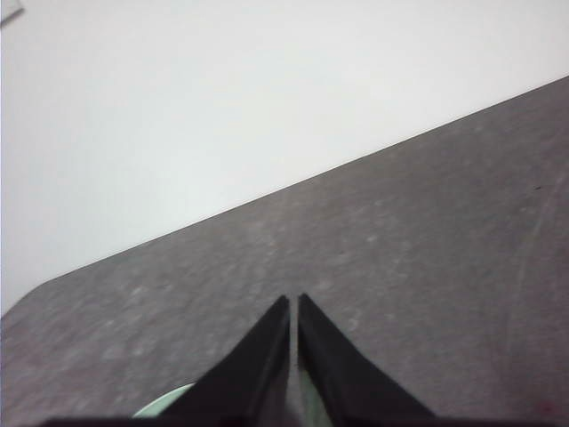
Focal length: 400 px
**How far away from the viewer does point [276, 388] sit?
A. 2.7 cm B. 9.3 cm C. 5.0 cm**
B

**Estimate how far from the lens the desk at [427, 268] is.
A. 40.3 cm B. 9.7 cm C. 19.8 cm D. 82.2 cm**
A

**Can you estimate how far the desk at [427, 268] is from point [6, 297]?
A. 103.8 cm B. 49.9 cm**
A

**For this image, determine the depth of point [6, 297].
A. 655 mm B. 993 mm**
B

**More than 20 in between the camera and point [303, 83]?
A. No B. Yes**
B

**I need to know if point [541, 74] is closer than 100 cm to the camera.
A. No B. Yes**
B

